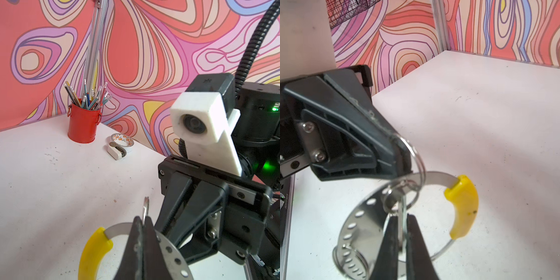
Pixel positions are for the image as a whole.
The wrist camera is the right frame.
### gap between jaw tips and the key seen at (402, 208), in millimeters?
13 millimeters

